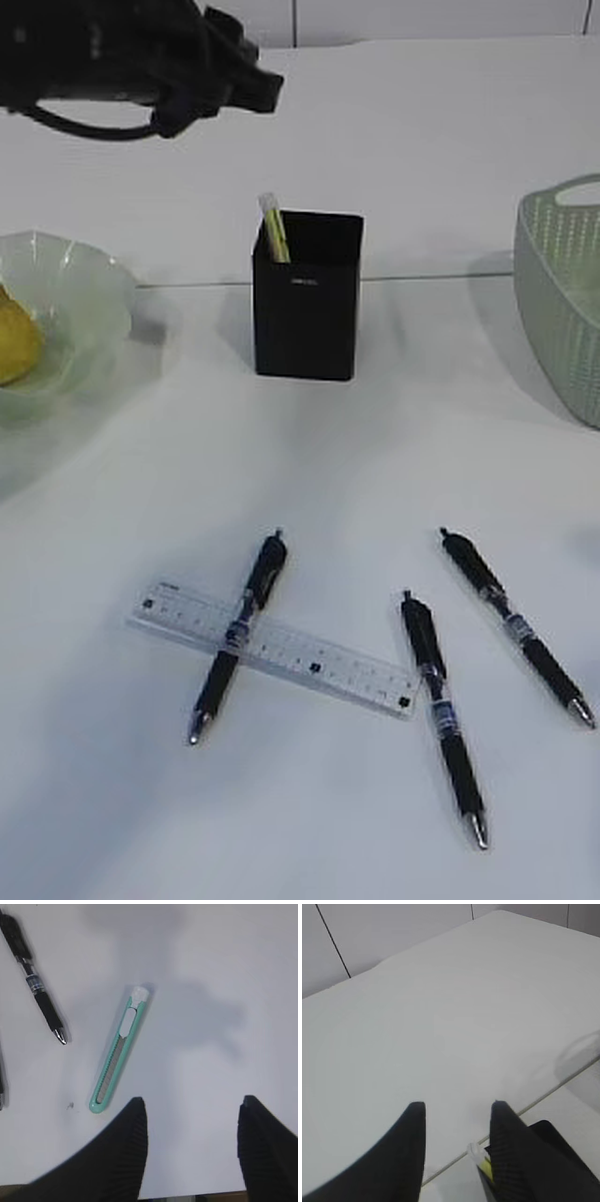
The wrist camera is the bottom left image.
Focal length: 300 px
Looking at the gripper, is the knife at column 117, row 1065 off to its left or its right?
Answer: Left
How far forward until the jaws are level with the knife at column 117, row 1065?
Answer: 0.157 m
